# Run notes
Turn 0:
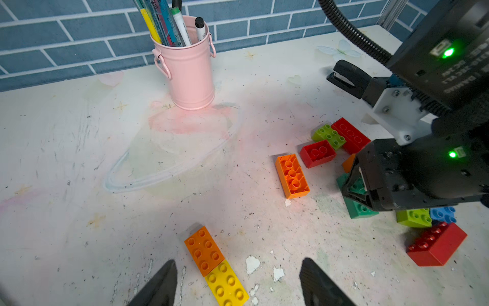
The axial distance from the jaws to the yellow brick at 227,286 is 2 inches.
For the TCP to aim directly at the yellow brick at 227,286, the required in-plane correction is 1 inch left and 5 inches down.
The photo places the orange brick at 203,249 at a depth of 9 inches.
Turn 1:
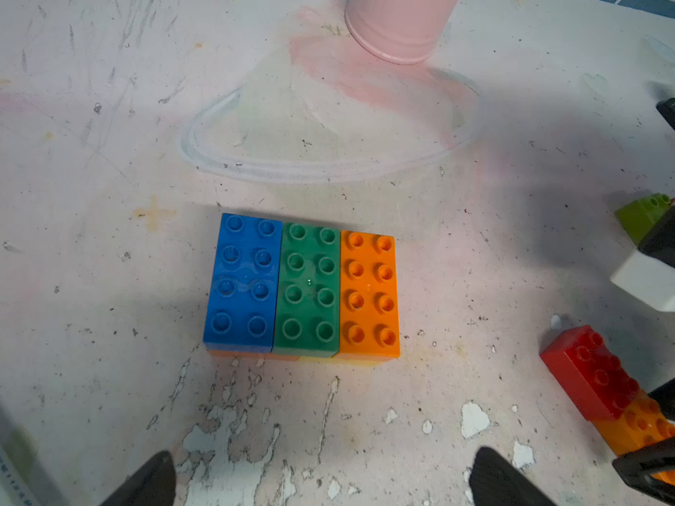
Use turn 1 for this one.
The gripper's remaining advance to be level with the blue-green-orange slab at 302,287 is 3 inches.
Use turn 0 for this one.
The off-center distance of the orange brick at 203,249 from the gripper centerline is 2 inches left.
